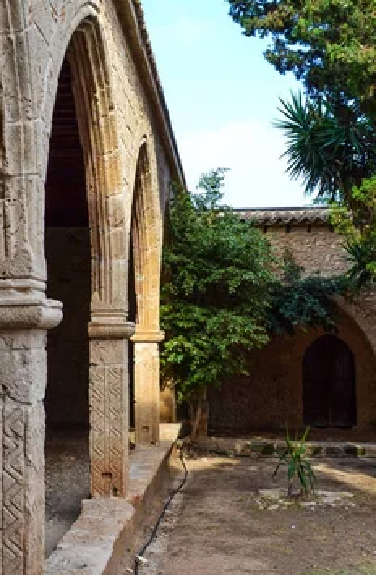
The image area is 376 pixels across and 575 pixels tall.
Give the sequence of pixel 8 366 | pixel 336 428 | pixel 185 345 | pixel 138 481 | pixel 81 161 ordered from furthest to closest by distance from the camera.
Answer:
pixel 336 428 → pixel 185 345 → pixel 81 161 → pixel 138 481 → pixel 8 366

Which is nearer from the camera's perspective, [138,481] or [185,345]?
[138,481]

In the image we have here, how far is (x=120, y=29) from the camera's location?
22.6ft

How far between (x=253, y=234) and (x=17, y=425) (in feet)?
30.0

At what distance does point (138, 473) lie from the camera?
26.1 ft

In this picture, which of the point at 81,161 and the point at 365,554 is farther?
the point at 81,161

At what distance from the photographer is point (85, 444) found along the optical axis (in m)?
11.7

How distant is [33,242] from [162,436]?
7.95 meters

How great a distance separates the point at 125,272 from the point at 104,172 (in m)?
0.97

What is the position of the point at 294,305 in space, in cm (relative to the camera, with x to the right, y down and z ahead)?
(181, 31, 1286)

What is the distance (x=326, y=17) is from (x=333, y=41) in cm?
33

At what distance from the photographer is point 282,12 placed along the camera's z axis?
988 cm

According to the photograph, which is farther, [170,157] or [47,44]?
[170,157]

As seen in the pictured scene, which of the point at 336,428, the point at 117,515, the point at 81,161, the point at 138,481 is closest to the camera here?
the point at 117,515

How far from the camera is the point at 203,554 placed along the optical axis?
6523 mm

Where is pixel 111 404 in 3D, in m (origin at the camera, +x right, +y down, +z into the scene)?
(-0.68, 1.03, 6.55)

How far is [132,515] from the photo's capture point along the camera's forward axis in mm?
6218

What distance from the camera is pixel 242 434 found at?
14.5 m

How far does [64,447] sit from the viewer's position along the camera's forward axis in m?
11.2

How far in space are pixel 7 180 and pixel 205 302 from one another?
8613 mm

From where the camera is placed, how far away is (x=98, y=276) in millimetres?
6520

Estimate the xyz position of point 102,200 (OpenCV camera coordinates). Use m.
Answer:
(-0.72, -0.74, 6.39)

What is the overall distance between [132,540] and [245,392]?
9329 mm
